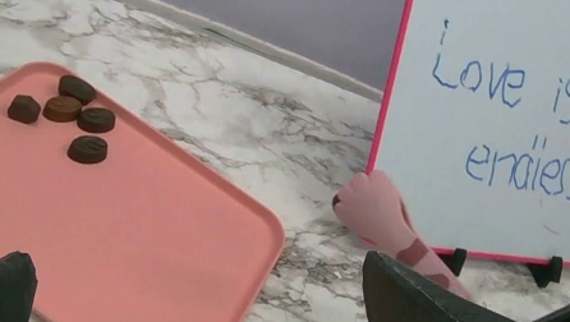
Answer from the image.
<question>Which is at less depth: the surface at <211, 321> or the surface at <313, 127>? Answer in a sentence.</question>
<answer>Between the surface at <313, 127> and the surface at <211, 321>, the nearer to the camera turns out to be the surface at <211, 321>.</answer>
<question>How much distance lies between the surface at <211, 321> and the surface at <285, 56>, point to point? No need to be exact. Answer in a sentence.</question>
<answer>In the real scene, the surface at <211, 321> and the surface at <285, 56> are separated by 41 centimetres, point to point.</answer>
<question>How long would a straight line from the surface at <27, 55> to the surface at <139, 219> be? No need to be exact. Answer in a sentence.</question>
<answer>The straight-line distance between the surface at <27, 55> and the surface at <139, 219> is 22 centimetres.</answer>
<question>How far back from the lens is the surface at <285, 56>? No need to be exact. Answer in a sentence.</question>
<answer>Measured from the camera, the surface at <285, 56> is 75 centimetres away.</answer>
